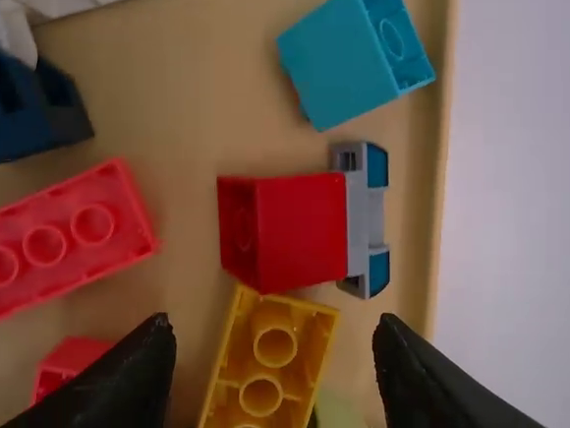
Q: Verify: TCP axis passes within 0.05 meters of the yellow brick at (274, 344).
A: yes
